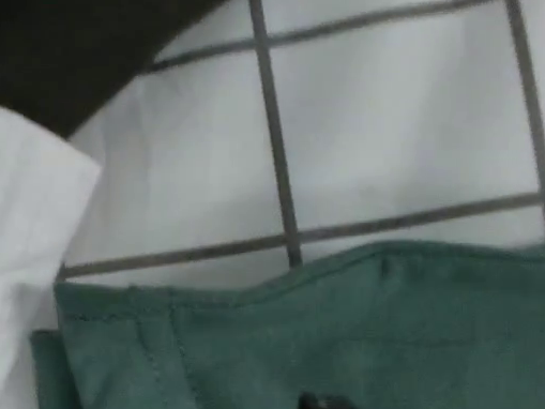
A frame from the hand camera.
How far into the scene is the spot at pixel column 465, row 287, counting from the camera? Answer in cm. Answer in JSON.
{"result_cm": 19.1}
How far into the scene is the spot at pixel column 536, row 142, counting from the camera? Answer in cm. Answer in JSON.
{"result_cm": 19.1}
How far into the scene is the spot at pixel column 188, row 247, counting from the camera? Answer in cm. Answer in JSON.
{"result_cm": 19.1}
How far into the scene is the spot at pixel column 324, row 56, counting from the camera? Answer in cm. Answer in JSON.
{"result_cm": 19.5}
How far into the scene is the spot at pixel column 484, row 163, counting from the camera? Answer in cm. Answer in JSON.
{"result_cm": 19.1}
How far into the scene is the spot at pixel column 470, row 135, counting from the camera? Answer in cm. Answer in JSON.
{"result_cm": 19.2}
